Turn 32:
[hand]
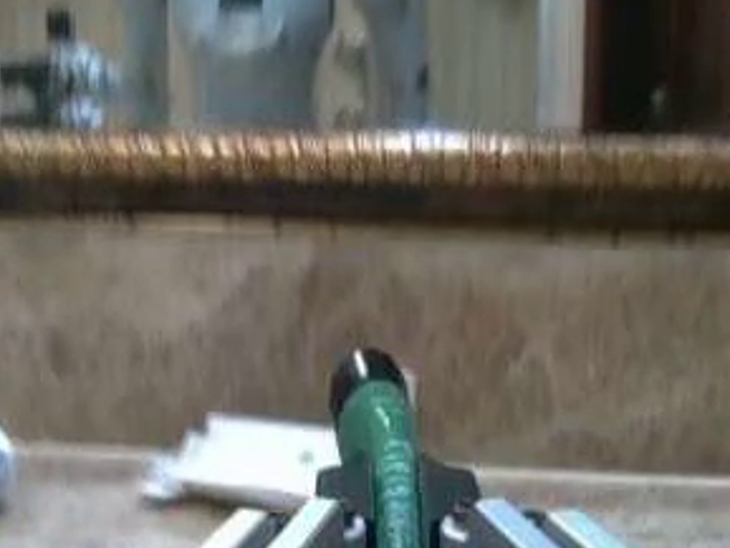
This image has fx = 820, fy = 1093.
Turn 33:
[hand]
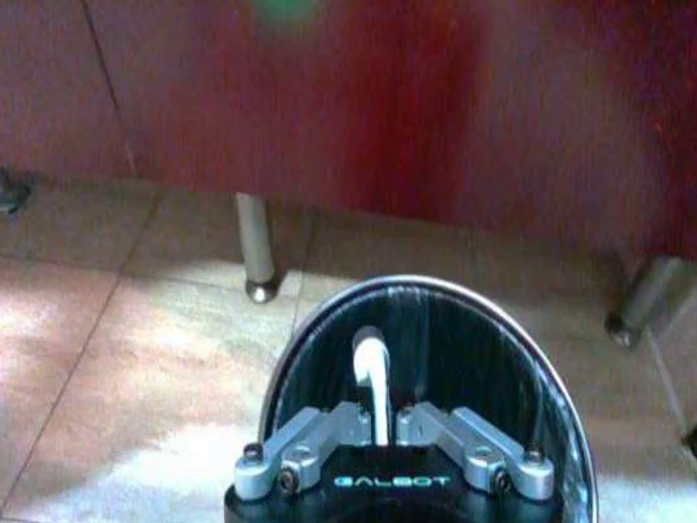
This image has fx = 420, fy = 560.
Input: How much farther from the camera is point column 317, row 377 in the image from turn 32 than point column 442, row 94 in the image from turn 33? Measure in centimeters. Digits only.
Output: 16.7
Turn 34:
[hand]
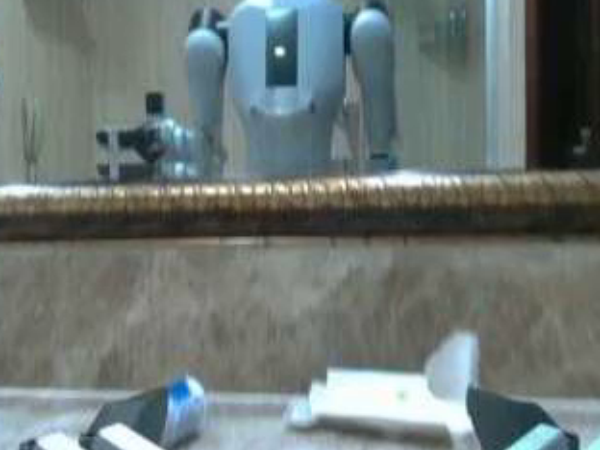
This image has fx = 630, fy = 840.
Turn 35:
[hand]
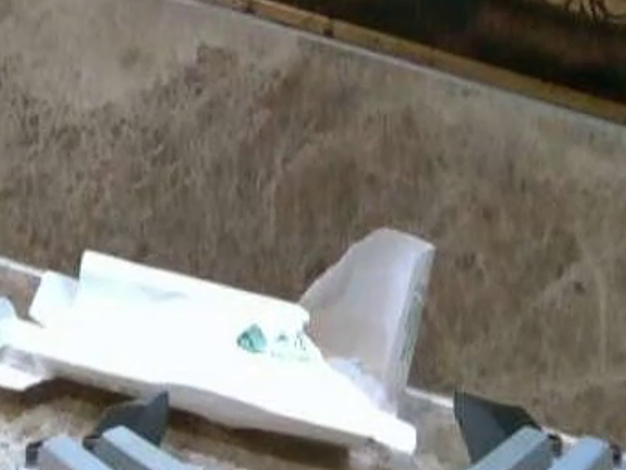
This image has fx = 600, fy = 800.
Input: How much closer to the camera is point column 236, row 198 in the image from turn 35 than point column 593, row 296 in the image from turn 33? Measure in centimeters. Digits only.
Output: 41.7
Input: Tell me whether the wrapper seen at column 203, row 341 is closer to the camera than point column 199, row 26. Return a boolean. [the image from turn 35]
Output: true
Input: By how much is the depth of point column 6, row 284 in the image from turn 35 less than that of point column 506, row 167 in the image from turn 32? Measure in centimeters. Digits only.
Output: 26.4
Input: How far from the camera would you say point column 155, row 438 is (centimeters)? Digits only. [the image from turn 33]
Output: 54.8
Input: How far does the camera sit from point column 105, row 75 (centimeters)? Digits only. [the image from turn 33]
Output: 45.7
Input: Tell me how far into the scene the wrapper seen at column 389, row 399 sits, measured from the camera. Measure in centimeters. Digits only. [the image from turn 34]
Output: 59.9
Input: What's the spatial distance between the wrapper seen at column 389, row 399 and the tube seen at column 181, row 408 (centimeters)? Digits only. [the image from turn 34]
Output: 19.4
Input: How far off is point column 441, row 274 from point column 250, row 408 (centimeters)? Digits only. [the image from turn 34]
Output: 22.4
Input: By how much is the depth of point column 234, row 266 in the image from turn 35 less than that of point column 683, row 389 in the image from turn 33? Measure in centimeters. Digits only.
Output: 28.9
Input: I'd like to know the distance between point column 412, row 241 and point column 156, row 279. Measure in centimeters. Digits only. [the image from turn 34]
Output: 28.0
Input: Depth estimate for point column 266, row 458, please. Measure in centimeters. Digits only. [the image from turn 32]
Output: 53.2
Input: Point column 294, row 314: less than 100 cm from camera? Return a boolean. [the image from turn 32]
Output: true
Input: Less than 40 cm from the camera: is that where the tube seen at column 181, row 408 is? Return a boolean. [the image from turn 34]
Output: false
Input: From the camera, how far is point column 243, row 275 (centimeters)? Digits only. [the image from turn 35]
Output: 30.9
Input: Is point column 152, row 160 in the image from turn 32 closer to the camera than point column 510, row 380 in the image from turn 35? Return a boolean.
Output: false
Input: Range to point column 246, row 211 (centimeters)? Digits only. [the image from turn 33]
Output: 59.6
